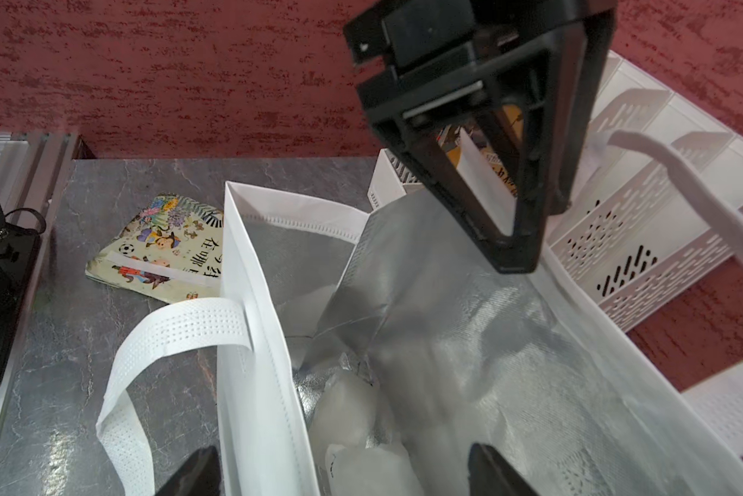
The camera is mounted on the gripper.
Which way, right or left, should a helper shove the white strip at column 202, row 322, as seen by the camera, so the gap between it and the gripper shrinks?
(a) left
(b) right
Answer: b
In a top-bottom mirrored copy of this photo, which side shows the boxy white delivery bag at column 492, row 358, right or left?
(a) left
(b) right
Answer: b
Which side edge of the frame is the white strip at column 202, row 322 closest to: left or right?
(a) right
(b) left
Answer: b
